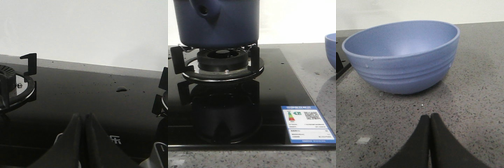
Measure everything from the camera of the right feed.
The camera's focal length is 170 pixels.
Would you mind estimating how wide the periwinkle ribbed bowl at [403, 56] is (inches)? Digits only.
4.8
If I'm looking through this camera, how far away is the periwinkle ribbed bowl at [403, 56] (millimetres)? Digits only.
164
